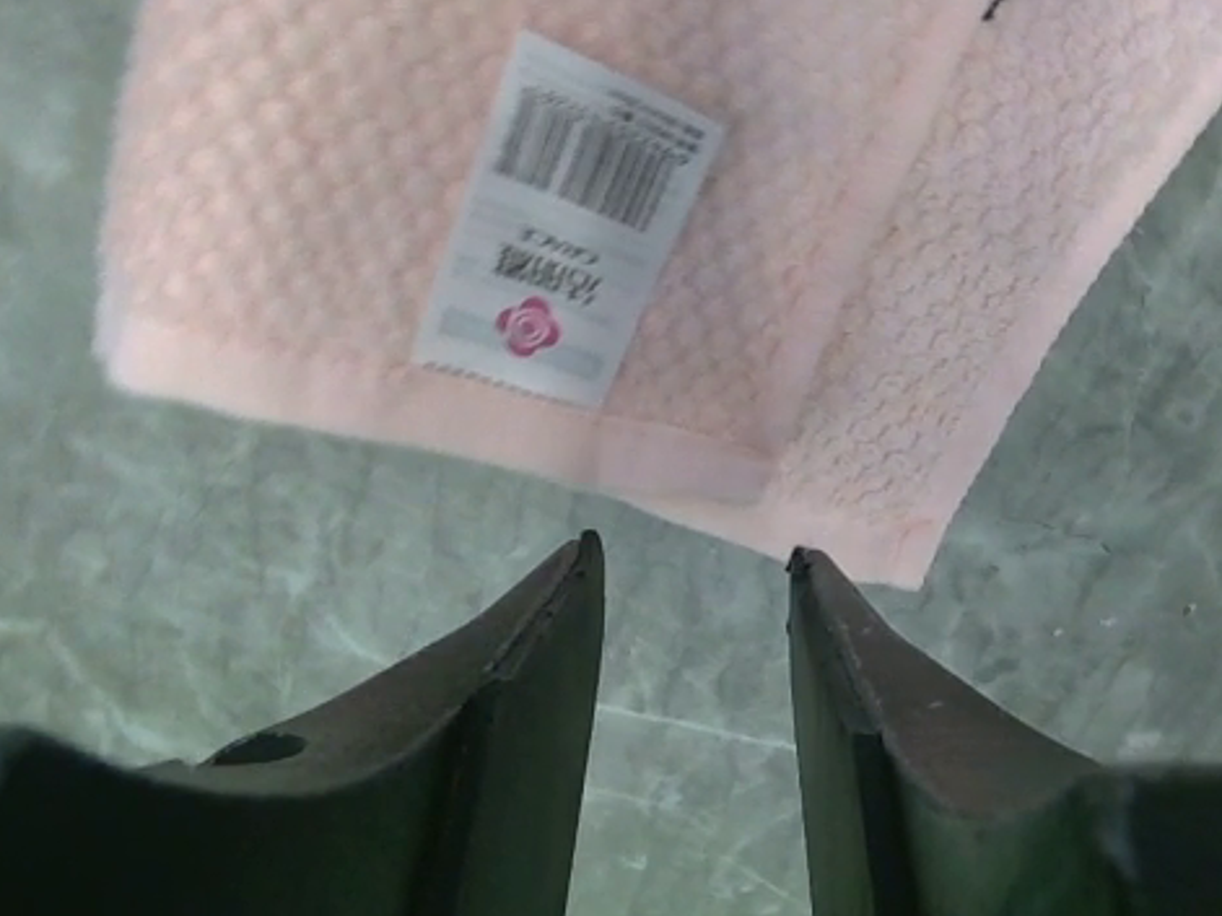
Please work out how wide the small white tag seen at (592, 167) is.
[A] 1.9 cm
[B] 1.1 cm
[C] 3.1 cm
[C]
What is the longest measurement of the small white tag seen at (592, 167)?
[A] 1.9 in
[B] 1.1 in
[A]
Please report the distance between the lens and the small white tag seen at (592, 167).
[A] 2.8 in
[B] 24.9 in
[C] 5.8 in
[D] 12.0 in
[C]
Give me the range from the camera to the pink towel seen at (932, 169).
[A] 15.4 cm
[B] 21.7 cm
[A]
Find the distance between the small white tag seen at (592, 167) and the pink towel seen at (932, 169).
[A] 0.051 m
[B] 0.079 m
[A]
